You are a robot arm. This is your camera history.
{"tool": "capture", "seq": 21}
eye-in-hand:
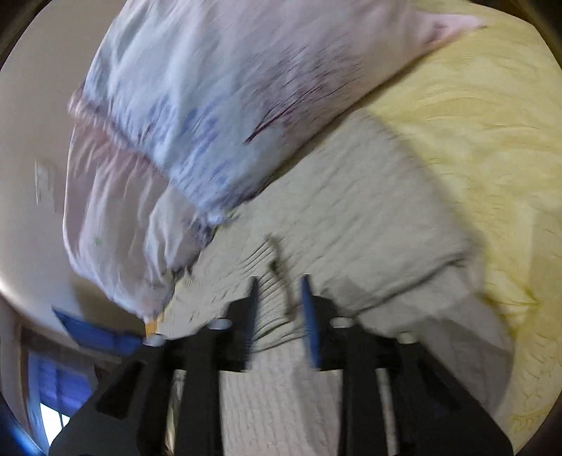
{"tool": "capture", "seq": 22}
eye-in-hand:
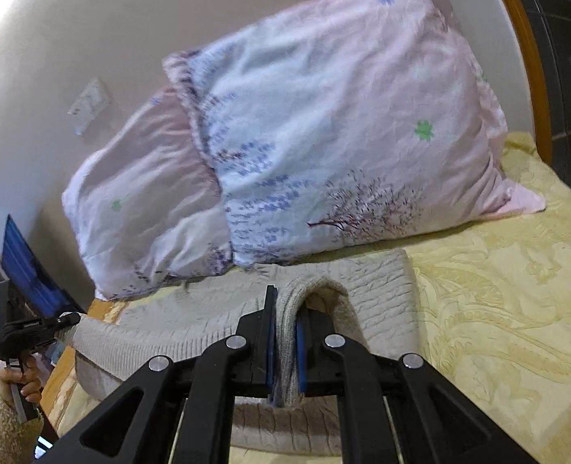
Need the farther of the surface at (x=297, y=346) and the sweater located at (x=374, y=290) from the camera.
the sweater located at (x=374, y=290)
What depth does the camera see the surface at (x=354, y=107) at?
approx. 240 mm
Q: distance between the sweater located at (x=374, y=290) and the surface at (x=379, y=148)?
approx. 148 mm
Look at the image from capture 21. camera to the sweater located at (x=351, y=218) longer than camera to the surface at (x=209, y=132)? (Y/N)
N
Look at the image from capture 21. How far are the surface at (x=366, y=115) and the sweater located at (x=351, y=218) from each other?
approx. 92 mm
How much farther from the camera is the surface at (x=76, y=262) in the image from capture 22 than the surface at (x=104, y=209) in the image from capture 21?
472 mm
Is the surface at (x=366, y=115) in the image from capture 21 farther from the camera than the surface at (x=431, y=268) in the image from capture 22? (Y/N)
N
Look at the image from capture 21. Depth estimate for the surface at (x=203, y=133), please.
approx. 209 mm
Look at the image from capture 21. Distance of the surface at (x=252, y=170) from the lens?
approx. 236 mm
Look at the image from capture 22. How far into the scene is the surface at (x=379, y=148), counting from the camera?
approx. 242 mm
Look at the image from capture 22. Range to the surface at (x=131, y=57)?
approx. 364 mm
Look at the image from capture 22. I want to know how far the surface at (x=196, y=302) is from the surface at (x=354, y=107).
approx. 367 mm
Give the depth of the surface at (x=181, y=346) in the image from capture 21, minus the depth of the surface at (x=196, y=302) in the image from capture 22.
-319 mm
